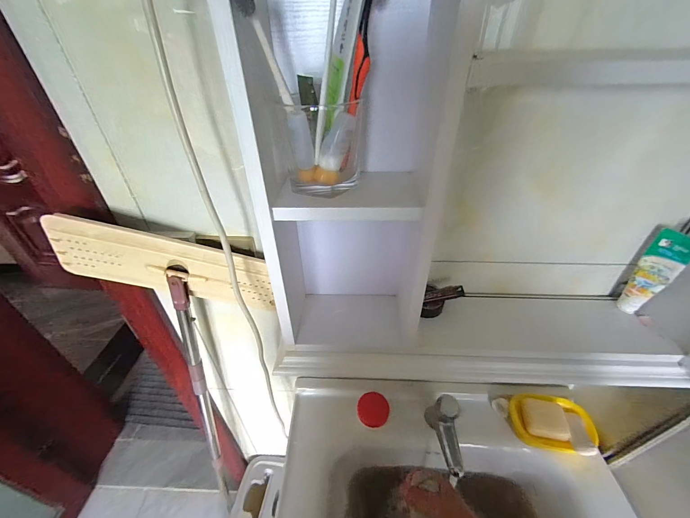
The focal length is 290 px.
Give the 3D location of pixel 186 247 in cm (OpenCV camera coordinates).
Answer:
(-22.2, -1.6, 41.0)

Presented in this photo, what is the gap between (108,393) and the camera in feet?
4.874

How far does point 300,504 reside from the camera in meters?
0.517

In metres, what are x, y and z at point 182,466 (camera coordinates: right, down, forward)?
(-0.704, 0.894, 1.269)

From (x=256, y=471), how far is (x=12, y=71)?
42.43 inches

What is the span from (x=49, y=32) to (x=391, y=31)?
0.349 metres

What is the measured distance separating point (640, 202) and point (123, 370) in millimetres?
2150

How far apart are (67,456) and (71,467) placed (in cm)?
4.5

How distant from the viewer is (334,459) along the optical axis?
58.8 cm

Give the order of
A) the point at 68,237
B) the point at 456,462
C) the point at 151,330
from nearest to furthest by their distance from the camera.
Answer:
the point at 68,237
the point at 456,462
the point at 151,330

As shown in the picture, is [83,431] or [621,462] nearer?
[621,462]

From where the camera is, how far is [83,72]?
1.063 ft

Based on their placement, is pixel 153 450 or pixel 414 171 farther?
pixel 153 450

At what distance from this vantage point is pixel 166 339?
0.596 metres

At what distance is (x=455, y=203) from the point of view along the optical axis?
412 mm

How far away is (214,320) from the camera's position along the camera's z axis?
0.564 m

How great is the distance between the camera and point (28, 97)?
33.1 centimetres

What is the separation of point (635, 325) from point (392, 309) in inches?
14.35

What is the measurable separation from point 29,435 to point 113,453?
1.227ft

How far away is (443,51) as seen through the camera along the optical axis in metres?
0.292

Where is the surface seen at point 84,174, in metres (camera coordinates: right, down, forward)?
(-0.346, -0.113, 0.391)

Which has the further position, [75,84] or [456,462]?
[456,462]

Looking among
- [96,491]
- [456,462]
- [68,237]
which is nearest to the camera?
[68,237]
